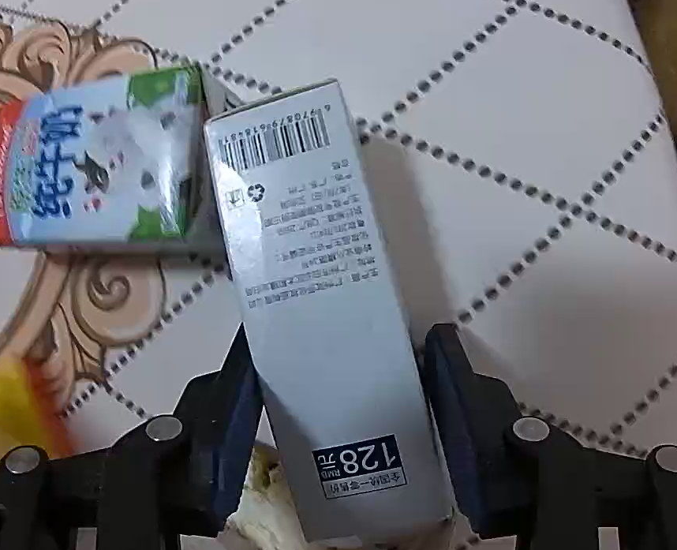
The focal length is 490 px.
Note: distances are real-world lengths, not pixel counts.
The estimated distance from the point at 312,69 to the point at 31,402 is 14.8 cm.
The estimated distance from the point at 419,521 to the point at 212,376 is 5.5 cm.
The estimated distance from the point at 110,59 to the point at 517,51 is 14.3 cm.
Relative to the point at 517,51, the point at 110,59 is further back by 3.1 cm.
